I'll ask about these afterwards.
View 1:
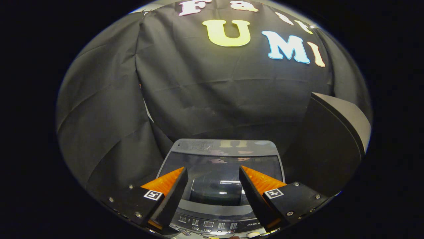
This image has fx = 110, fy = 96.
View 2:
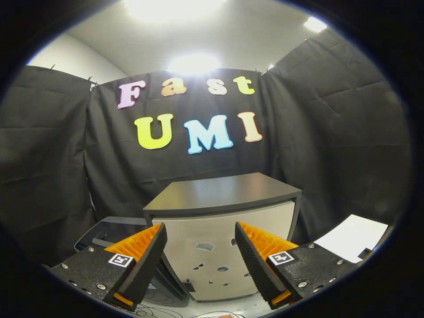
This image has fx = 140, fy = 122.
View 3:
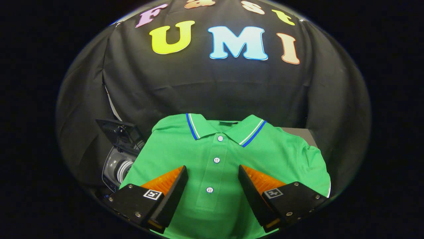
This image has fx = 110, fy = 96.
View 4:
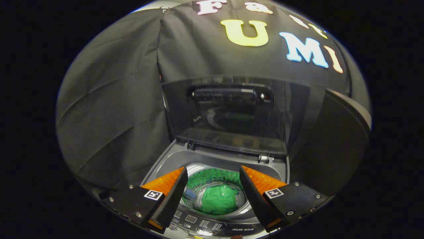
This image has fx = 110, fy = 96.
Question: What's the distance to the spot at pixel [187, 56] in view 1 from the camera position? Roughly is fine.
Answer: Approximately 533 mm.

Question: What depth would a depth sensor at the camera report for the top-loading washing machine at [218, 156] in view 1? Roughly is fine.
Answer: Approximately 328 mm.

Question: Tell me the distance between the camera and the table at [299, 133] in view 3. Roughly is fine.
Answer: Approximately 219 mm.

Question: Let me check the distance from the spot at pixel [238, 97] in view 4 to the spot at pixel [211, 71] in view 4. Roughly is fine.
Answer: Approximately 532 mm.

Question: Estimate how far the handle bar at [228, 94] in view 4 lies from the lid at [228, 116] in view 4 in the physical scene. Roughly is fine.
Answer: Approximately 66 mm.

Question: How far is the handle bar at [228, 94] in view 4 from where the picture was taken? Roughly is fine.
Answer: Approximately 221 mm.

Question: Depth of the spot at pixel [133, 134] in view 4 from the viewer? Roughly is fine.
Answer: Approximately 557 mm.

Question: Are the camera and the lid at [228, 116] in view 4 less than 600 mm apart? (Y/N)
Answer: Y.

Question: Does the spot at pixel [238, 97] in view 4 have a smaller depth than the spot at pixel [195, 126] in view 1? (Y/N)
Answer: Y.

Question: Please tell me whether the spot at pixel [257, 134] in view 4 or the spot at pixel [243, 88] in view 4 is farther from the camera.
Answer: The spot at pixel [257, 134] in view 4.

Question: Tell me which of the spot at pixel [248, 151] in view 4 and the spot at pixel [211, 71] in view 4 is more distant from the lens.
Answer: The spot at pixel [211, 71] in view 4.

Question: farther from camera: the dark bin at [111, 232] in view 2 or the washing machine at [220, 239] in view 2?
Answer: The dark bin.

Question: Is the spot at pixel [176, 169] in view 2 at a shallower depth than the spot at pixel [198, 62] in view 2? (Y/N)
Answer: Y.

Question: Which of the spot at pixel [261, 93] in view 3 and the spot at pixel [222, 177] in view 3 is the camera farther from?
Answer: The spot at pixel [261, 93] in view 3.

